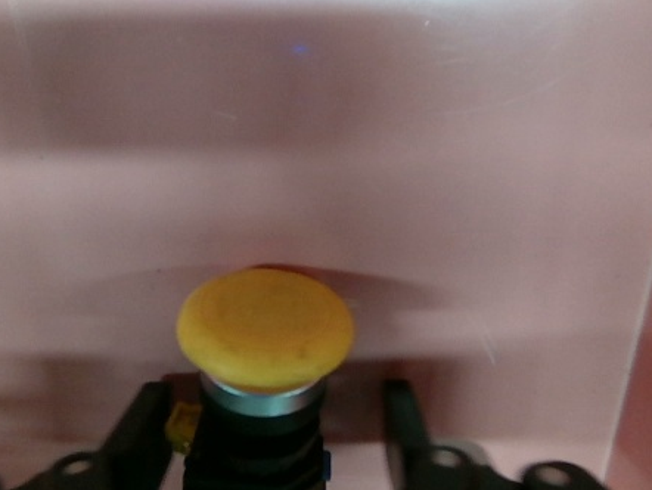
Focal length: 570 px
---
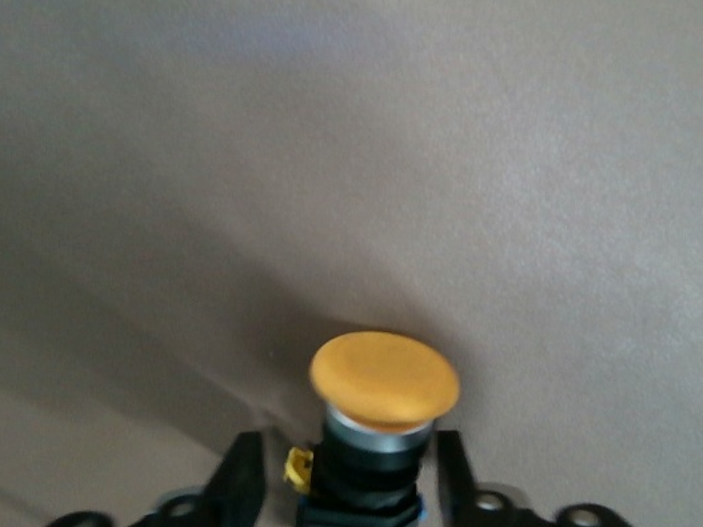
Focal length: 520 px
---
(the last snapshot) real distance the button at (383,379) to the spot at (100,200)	9.5 centimeters
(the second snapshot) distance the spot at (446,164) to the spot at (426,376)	5.8 centimeters
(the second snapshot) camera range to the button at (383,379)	13.1 centimeters
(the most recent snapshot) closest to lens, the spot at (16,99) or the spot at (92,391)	the spot at (16,99)
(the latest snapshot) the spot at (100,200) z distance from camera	15.1 centimeters
